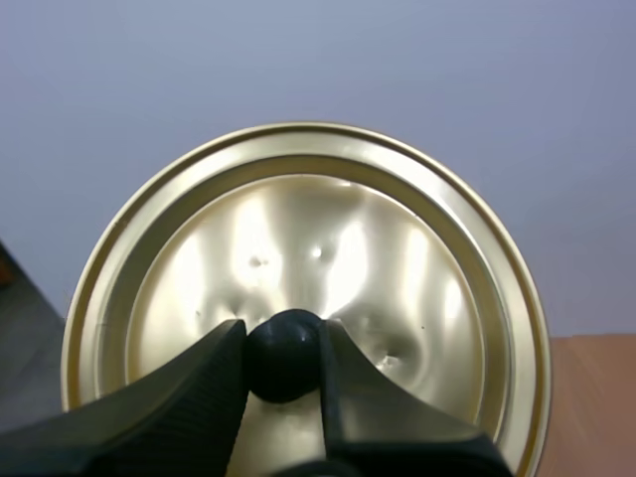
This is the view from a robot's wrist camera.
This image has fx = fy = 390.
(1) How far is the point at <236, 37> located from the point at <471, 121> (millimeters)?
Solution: roughly 233 mm
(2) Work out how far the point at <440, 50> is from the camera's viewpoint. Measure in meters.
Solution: roughly 0.346 m
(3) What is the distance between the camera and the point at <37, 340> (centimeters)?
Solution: roughly 178.2 cm
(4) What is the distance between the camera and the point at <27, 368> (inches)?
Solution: roughly 64.7 in
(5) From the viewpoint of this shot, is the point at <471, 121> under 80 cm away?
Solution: yes
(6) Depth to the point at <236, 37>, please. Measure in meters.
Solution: roughly 0.336 m
